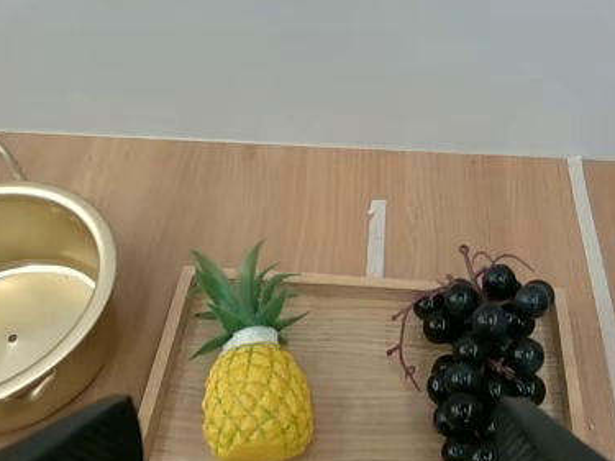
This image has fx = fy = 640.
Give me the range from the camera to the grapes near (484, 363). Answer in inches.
14.1 inches
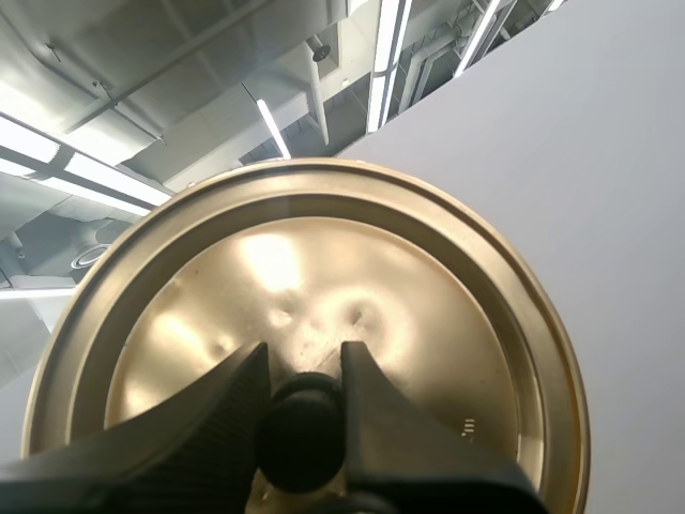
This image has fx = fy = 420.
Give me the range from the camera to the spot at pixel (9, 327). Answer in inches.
12.0 inches
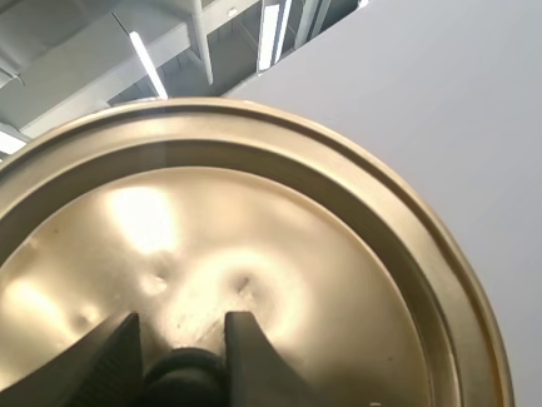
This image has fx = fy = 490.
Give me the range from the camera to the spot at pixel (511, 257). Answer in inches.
8.2 inches
